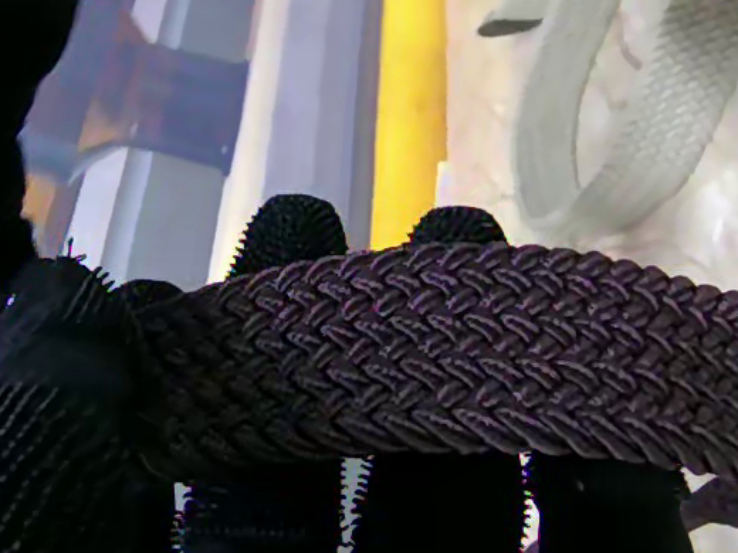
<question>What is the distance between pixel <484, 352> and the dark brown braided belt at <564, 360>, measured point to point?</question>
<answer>0.9 cm</answer>
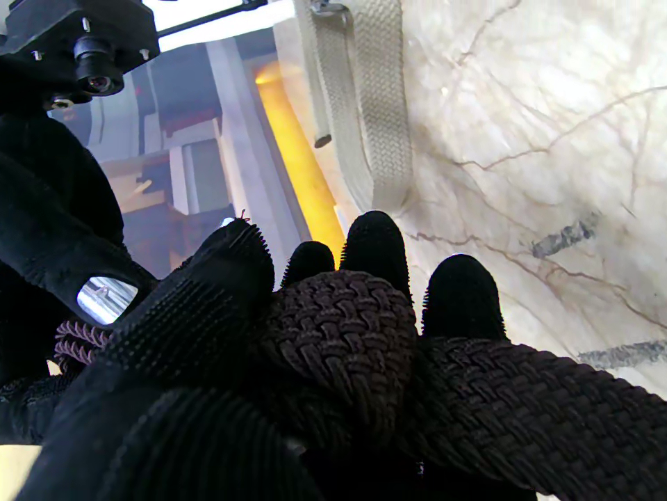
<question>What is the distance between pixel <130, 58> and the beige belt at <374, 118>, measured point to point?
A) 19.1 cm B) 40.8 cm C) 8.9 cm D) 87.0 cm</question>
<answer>A</answer>
